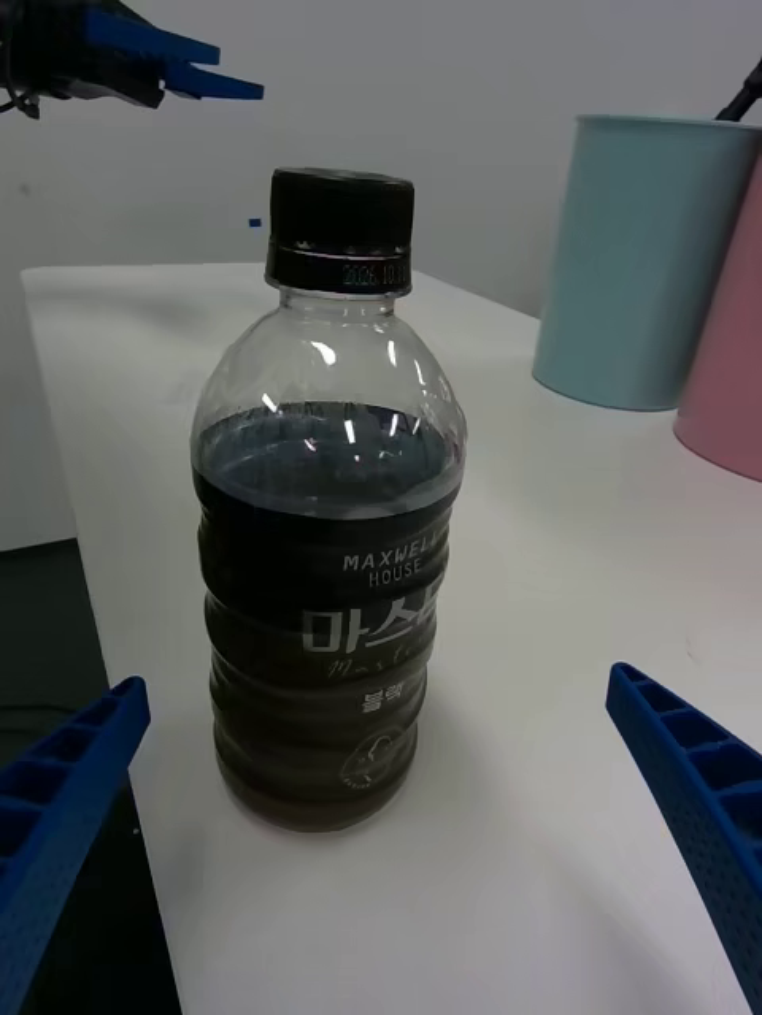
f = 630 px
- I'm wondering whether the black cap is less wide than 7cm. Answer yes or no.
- Yes.
